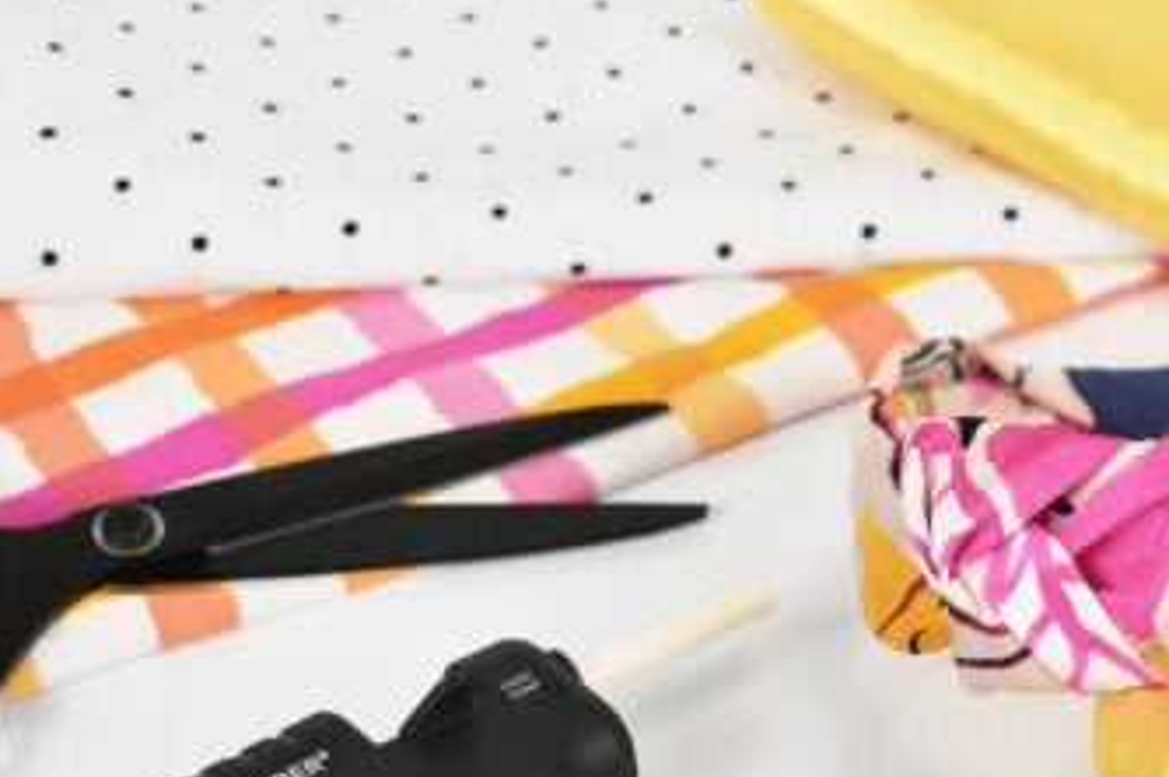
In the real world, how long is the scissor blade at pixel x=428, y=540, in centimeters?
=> 12.4
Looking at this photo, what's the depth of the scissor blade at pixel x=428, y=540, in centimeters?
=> 90.0
